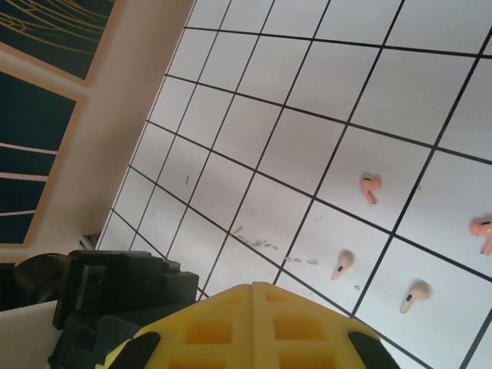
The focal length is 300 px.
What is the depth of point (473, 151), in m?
0.294
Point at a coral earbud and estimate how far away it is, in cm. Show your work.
Position in the image: (370, 187)
Edge pixels: (370, 177), (370, 204)
Apparent size = 204 − 177 = 27 px
Actual size ≈ 3.1 cm
Depth = focal length × actual size ÷ apparent size = 300 × 3.1 ÷ 27 = 34.4 cm
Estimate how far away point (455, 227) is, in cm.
29.1
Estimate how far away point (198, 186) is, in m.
0.502
